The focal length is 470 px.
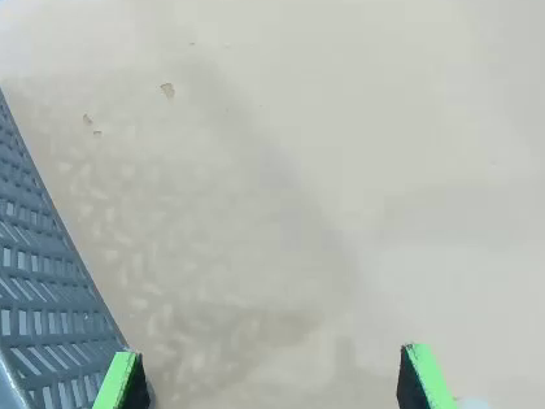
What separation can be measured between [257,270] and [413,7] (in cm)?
19.9

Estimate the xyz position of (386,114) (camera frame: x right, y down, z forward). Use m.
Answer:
(0.068, -0.054, 0.272)

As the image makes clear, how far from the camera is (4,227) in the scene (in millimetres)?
208

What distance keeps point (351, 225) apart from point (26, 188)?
19.7 centimetres

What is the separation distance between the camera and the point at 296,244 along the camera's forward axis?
26.4cm

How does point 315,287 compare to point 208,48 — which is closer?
point 315,287

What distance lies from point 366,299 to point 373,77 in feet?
0.438

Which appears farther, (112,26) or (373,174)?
(112,26)

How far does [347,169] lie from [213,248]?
0.295ft

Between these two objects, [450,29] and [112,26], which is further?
[112,26]

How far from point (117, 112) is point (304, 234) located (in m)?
0.147

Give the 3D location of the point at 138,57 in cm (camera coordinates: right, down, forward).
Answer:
(-9.1, -10.1, 30.1)

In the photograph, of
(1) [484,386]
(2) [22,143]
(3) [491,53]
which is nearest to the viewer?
(1) [484,386]

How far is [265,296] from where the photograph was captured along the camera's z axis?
260 millimetres

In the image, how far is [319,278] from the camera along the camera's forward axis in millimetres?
259

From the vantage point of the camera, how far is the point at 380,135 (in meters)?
0.270

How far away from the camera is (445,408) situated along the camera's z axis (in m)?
0.096

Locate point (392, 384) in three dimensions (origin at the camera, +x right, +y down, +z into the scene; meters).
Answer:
(0.067, 0.100, 0.242)

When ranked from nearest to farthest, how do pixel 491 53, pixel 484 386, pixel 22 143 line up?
pixel 484 386 → pixel 491 53 → pixel 22 143

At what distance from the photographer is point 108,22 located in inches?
12.24

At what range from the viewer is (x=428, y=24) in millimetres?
281

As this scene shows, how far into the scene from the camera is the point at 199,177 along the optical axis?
278 millimetres

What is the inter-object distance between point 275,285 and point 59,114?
0.190 meters
